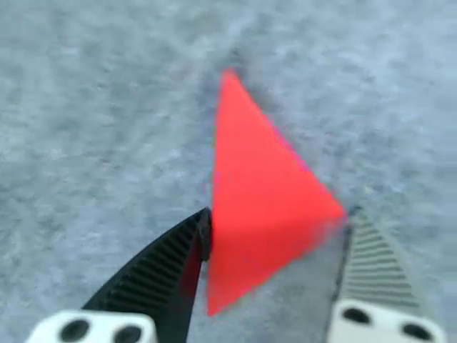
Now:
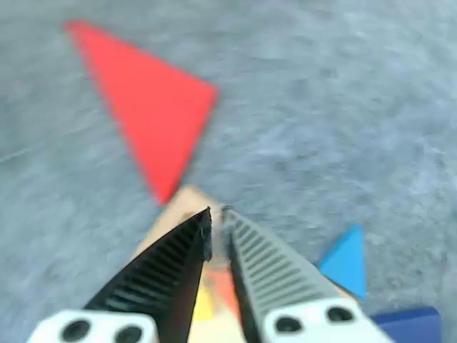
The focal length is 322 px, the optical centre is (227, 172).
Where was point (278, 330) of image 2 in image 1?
on the gripper
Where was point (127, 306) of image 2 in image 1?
on the gripper
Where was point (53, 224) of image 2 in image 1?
out of view
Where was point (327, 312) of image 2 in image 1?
on the gripper
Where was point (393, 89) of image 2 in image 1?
out of view
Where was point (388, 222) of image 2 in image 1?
out of view
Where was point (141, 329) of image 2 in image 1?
on the gripper
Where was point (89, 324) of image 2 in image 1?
on the gripper
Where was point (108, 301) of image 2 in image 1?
on the gripper
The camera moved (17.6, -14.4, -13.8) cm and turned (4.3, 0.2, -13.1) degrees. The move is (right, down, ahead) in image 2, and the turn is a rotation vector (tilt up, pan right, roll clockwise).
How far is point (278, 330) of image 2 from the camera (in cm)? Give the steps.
In image 1: it moves with the camera, so can't triangulate
Depth by eye ≈ 7.3 cm
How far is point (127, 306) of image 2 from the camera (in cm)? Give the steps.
In image 1: it moves with the camera, so can't triangulate
Depth by eye ≈ 8.1 cm
